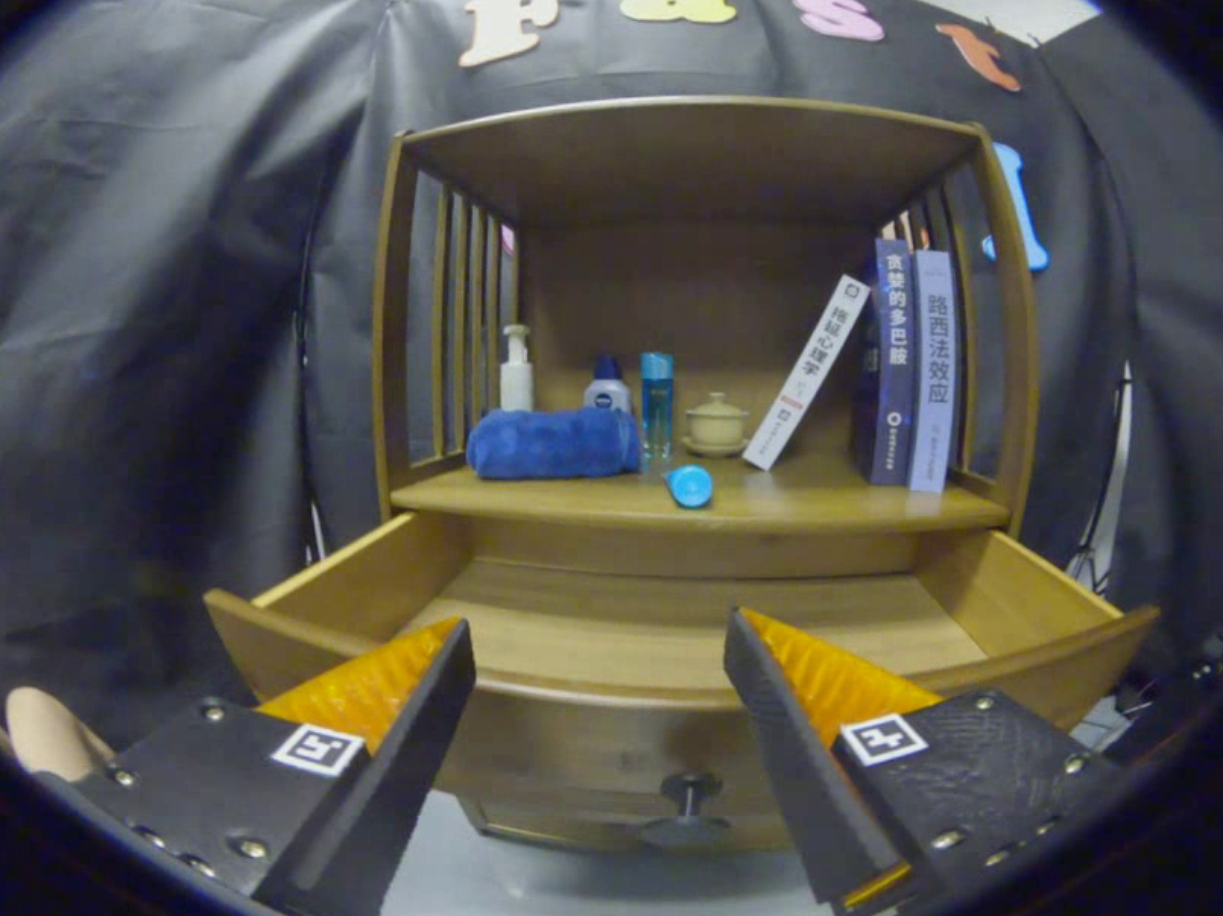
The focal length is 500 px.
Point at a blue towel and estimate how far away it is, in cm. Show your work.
Location: (579, 442)
Endpoints: (466, 446), (638, 440)
Size in pixels = √((638 − 466)² + (446 − 440)²) = 172 px
Actual size ≈ 16.5 cm
Depth = focal length × actual size ÷ size in pixels = 500 × 16.5 ÷ 172 = 48.0 cm
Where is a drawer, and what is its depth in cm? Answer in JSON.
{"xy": [571, 637], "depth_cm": 36.9}
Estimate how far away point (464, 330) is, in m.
0.532
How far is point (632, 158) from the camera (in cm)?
44.0
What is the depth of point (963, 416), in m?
0.381
